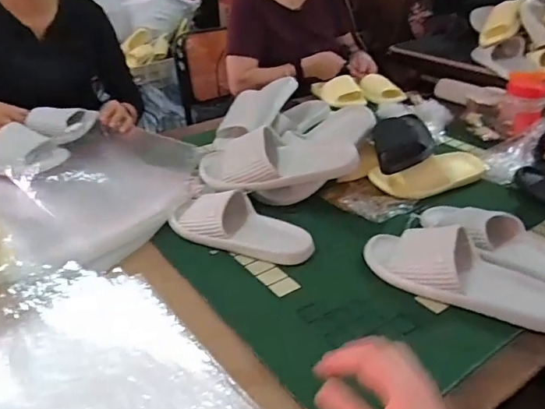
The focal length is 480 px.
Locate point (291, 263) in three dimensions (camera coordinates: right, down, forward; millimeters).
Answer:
(30, 94, 755)

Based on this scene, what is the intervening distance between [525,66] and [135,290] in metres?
1.417

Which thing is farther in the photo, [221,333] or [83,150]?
[83,150]

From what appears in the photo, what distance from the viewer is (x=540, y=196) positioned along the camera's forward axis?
3.142ft

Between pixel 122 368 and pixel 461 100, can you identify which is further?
pixel 461 100

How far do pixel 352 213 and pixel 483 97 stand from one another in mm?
755

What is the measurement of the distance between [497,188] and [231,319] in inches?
26.73

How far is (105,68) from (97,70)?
0.087ft

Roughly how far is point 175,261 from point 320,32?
3.995 ft

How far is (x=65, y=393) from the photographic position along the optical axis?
507mm

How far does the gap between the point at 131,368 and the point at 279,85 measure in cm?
75.4

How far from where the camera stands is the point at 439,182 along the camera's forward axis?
0.982 metres

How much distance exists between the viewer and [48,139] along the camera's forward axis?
1052mm

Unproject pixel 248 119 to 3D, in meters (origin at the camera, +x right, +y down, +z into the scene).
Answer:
(-0.053, -0.186, 1.042)

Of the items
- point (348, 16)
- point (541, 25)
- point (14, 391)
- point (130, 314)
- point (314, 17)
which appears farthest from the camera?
point (348, 16)

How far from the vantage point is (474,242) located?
2.453 feet

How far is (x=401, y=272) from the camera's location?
27.52 inches

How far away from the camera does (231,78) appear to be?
158.8 centimetres

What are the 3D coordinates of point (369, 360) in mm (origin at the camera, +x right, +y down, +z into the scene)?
(88, 140, 427)

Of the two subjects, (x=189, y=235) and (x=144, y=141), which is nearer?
(x=189, y=235)

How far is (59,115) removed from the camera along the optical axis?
1100mm

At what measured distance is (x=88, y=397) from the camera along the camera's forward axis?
502mm

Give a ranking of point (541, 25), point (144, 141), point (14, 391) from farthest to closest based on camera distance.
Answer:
point (541, 25) > point (144, 141) > point (14, 391)
